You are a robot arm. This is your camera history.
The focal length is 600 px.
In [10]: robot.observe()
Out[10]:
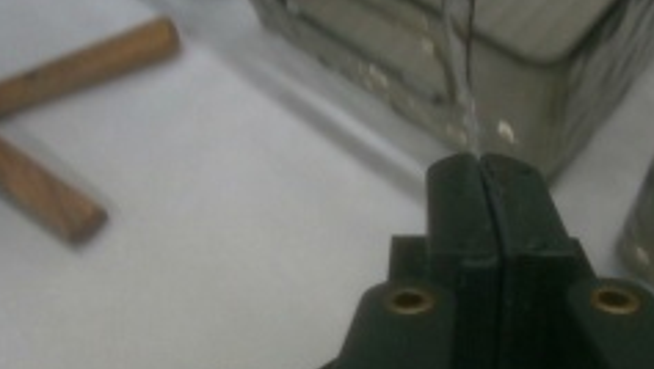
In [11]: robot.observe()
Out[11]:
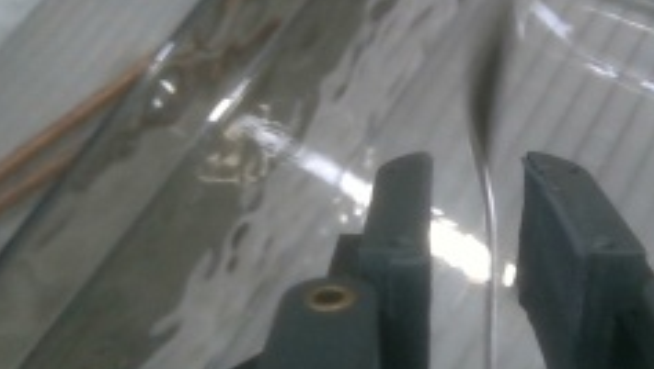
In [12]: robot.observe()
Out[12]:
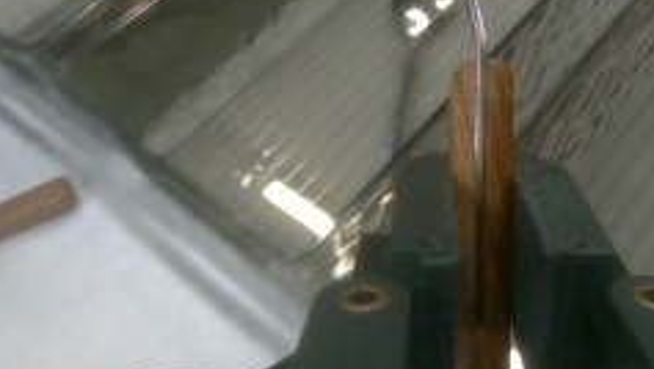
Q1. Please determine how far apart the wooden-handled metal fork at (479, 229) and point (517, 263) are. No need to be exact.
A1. about 8 millimeters

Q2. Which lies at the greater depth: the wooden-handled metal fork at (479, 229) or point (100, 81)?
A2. point (100, 81)

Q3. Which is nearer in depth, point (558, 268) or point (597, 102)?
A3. point (558, 268)

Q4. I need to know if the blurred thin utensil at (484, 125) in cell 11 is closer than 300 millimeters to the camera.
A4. yes

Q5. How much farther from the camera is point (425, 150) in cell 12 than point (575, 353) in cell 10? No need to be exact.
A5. 142 millimeters

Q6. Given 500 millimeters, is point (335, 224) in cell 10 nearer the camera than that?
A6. yes

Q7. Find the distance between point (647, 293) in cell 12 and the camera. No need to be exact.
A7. about 66 millimeters

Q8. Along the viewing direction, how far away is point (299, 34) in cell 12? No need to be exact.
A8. about 355 millimeters

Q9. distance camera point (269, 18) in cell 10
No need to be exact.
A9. about 254 millimeters

